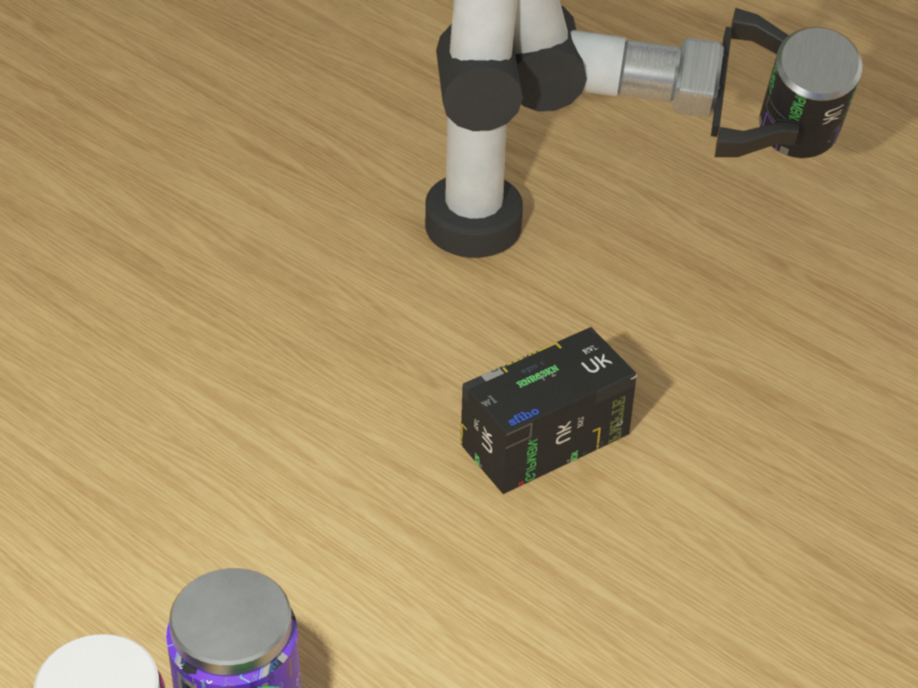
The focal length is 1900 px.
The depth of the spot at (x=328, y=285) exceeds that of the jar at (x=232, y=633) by 0.44 meters.
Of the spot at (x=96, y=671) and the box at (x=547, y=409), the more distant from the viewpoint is the box at (x=547, y=409).
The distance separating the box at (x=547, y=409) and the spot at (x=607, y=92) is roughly 0.34 meters.
